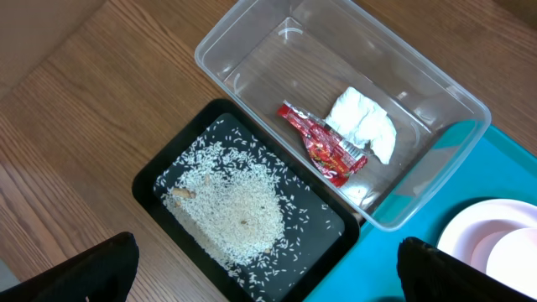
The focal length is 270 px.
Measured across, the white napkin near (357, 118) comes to 6.2 centimeters.
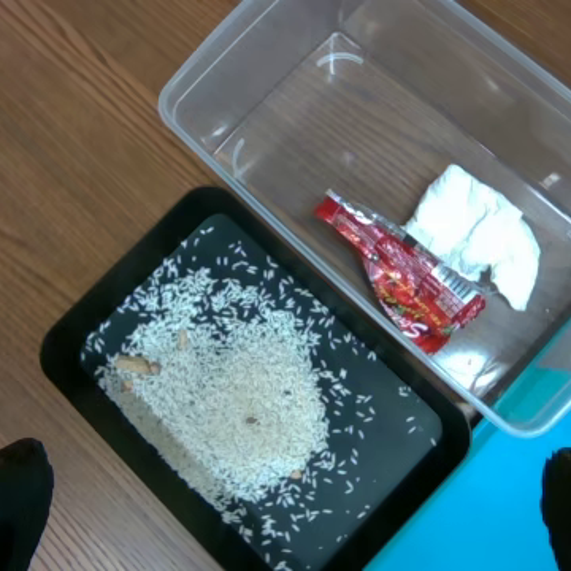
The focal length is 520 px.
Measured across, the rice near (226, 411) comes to 18.9 centimeters.
